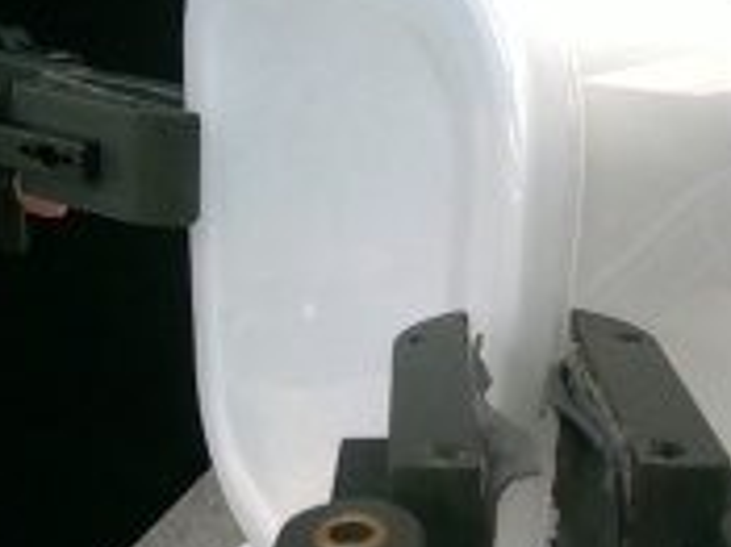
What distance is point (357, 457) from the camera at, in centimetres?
Estimated at 8.9 centimetres.
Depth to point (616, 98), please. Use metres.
Maybe 0.110 metres.
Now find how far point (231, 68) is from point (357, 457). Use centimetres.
Roughly 11.5 centimetres in a straight line.
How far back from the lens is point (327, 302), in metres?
I'd estimate 0.176 metres.
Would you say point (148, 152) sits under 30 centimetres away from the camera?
Yes
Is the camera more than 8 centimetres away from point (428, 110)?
Yes
